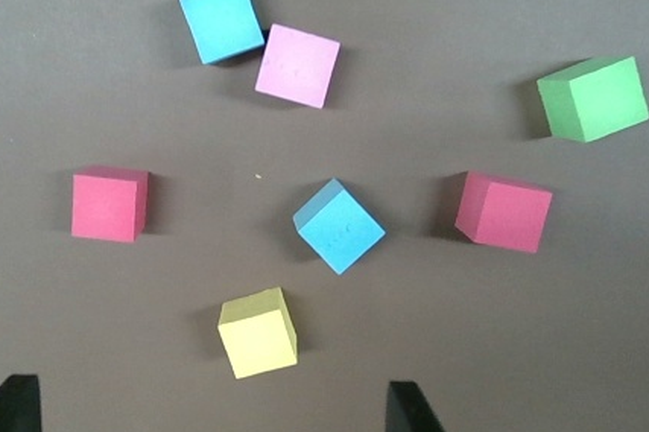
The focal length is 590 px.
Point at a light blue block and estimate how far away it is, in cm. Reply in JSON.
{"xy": [221, 15], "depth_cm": 51.3}
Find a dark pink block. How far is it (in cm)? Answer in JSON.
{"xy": [110, 206], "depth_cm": 54.5}
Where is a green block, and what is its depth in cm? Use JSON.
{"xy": [596, 98], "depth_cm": 52.3}
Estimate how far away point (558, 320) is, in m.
0.63
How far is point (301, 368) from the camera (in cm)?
64.1
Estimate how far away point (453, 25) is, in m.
0.57
